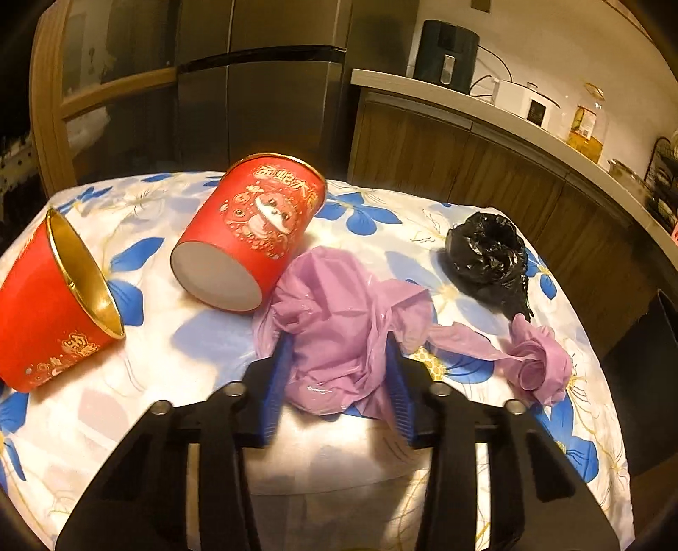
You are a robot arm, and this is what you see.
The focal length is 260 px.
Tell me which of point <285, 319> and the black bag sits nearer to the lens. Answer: point <285, 319>
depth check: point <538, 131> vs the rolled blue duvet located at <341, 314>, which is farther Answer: no rolled blue duvet visible
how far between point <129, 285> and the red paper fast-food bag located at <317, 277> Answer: can't see any red paper fast-food bag
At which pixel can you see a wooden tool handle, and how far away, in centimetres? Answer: no wooden tool handle in this image
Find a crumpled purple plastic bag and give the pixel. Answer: <339, 326>
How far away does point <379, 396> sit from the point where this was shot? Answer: 10.0 cm
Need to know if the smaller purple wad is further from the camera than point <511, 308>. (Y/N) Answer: N
